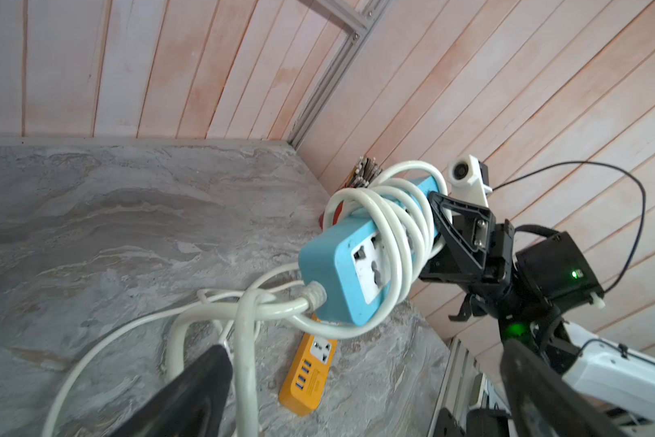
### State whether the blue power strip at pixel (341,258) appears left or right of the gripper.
left

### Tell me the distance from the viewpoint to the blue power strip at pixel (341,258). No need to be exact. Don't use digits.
fifteen centimetres

